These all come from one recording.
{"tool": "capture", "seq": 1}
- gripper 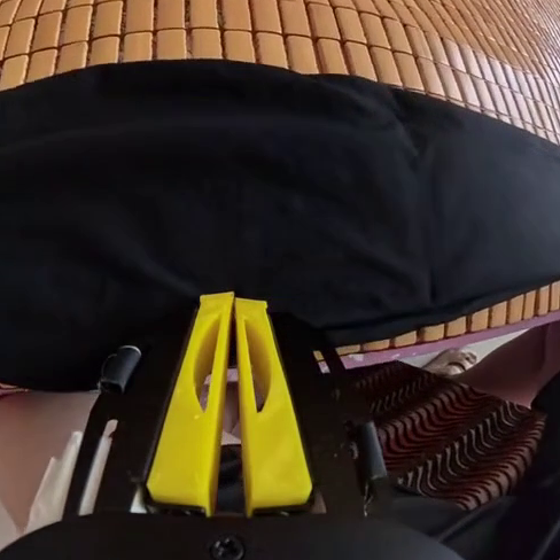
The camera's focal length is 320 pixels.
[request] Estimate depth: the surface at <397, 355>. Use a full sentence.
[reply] From the lens, the surface at <397, 355> is about 0.230 meters away.
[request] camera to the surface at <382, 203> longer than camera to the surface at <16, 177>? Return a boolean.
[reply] True
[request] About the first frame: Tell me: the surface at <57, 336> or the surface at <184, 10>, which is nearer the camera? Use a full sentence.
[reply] Of the surface at <57, 336> and the surface at <184, 10>, the lower depth value goes to the surface at <57, 336>.
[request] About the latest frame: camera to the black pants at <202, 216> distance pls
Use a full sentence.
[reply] The image puts the black pants at <202, 216> at a depth of 0.175 meters.
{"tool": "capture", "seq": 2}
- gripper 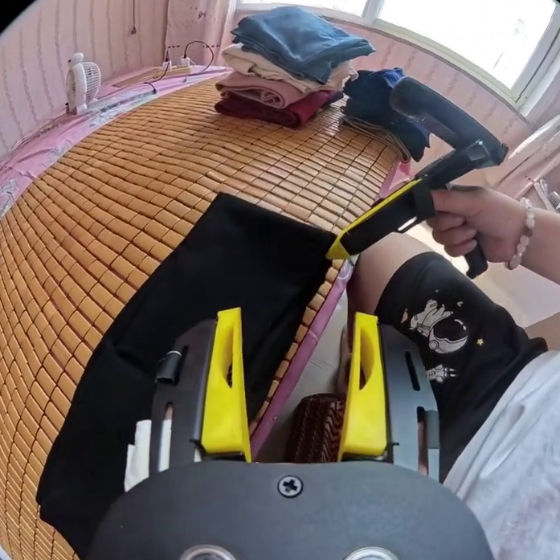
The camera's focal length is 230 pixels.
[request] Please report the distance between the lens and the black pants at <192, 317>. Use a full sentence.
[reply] The black pants at <192, 317> have a depth from the camera of 0.248 meters.
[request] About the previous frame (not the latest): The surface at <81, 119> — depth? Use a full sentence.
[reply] The z-distance from the camera to the surface at <81, 119> is 0.158 meters.
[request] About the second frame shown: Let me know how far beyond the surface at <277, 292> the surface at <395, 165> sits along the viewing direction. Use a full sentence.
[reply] With the surface at <277, 292> set to zero depth, the surface at <395, 165> sits at 0.243 meters.
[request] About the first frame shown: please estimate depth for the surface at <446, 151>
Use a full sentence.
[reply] The image puts the surface at <446, 151> at a depth of 0.231 meters.
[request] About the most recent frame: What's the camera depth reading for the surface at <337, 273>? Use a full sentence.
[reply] The surface at <337, 273> appears at a camera distance of 0.319 meters.
